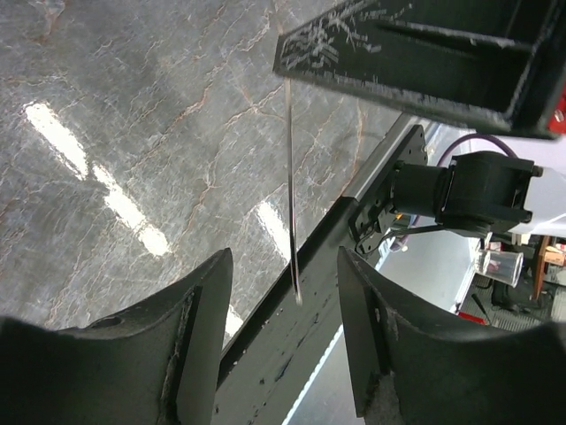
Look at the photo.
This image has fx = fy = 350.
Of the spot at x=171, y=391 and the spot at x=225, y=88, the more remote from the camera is the spot at x=225, y=88.
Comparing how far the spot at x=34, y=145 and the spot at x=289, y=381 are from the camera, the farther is the spot at x=289, y=381.
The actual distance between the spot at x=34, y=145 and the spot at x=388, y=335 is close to 18 centimetres.
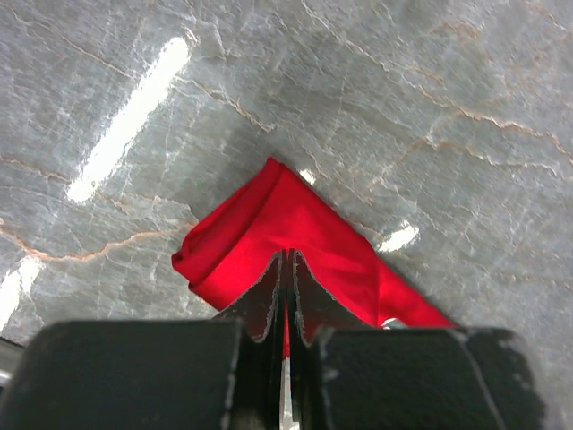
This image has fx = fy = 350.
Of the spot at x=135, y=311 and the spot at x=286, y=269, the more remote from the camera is the spot at x=135, y=311.
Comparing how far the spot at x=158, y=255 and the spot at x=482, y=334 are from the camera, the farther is the spot at x=158, y=255.
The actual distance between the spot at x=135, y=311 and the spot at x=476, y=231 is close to 22 centimetres.
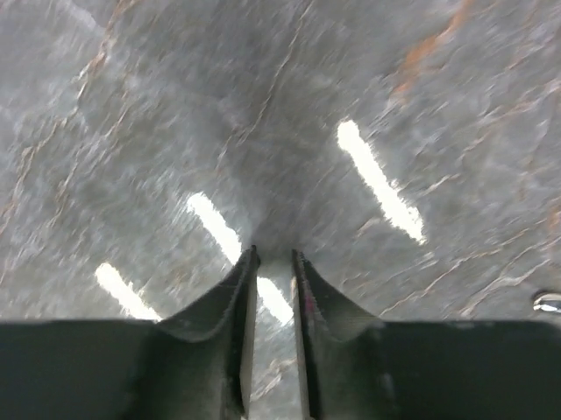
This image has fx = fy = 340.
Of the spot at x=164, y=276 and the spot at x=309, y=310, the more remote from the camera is the spot at x=164, y=276.
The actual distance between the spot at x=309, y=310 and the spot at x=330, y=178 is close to 7 centimetres.
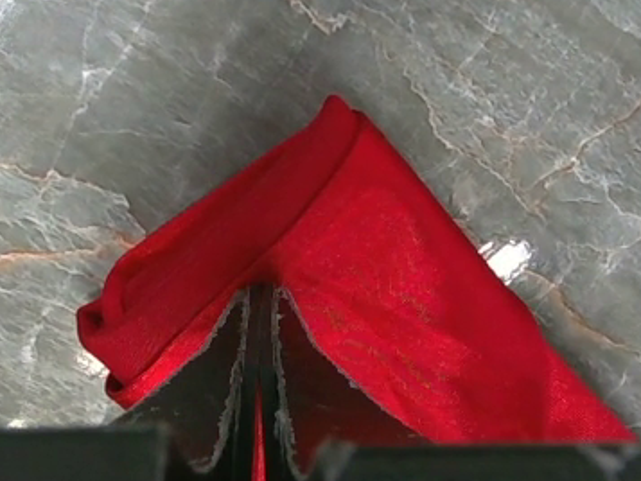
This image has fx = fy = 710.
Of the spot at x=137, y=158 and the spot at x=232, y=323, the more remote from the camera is the spot at x=137, y=158.
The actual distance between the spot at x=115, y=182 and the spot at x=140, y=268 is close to 2 centimetres.
